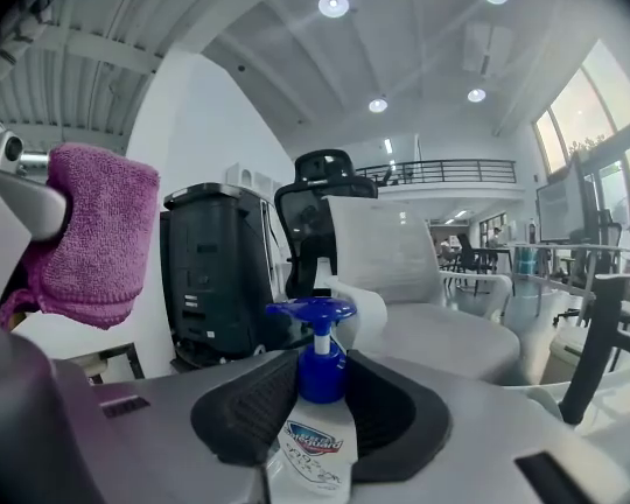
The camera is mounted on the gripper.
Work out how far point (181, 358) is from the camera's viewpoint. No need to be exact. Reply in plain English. I'd estimate 0.84m.
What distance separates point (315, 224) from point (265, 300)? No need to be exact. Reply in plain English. Just about 0.56m.
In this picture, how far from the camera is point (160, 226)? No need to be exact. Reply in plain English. 0.86m or so.
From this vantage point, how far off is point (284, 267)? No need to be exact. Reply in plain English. 1.35m, roughly.
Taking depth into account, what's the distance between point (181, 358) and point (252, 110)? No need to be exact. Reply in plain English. The distance is about 3.57m.
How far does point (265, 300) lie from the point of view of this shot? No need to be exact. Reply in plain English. Maybe 1.03m.
